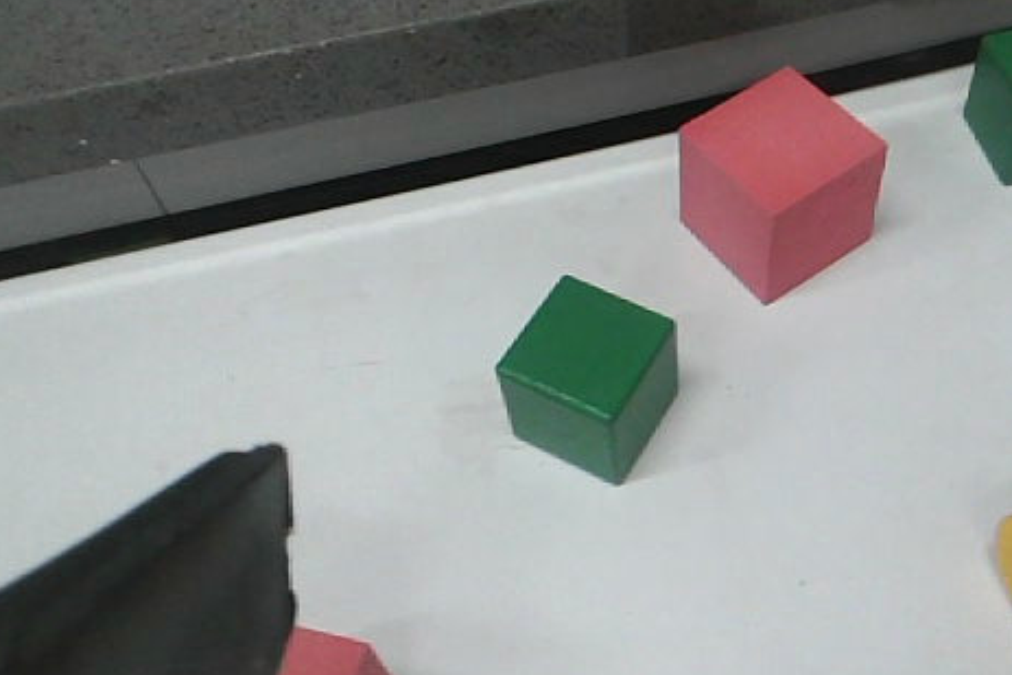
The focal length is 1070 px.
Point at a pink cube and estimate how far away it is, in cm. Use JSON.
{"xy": [783, 180], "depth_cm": 41.8}
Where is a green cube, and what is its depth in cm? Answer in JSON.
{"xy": [593, 374], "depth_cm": 37.9}
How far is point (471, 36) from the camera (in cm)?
43.9
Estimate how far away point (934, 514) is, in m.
0.394
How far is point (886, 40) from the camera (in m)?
0.508
